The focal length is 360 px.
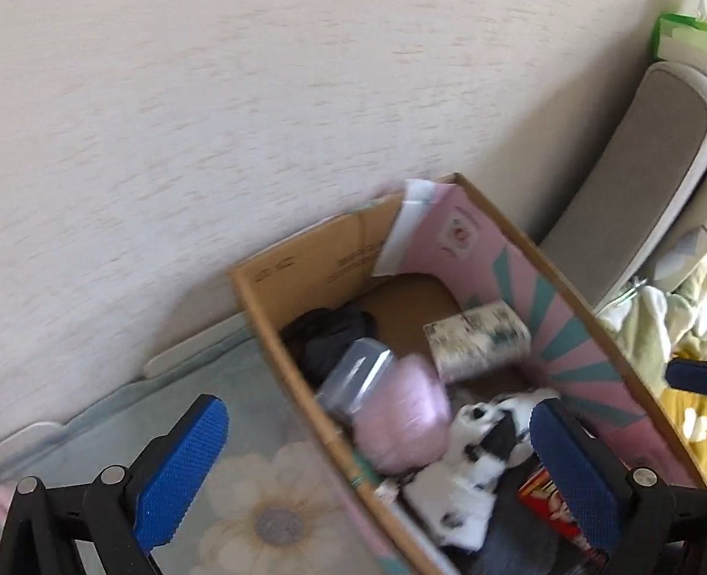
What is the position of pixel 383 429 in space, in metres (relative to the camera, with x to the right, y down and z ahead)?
(0.016, 0.083, 0.198)

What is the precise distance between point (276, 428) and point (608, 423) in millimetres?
231

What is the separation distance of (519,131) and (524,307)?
0.509 feet

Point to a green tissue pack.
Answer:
(694, 47)

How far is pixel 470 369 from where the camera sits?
229mm

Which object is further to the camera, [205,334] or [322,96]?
[205,334]

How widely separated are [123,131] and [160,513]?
0.467ft

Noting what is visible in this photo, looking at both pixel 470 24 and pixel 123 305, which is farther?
pixel 123 305

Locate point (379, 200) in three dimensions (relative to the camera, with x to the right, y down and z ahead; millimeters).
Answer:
(16, -58, 234)

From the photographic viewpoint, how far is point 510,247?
0.215 metres

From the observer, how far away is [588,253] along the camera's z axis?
0.377m

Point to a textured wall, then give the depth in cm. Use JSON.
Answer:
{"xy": [204, 85], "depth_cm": 12.8}

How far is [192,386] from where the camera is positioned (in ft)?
0.838

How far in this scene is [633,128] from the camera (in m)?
0.263

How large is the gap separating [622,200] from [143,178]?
0.430 meters

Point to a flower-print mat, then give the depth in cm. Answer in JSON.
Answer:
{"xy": [275, 525], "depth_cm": 20.6}

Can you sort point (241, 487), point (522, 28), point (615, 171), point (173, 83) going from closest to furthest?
point (173, 83) < point (522, 28) < point (241, 487) < point (615, 171)

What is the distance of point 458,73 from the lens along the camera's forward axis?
188 millimetres

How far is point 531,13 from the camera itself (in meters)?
0.164

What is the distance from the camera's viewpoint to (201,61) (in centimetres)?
11.8
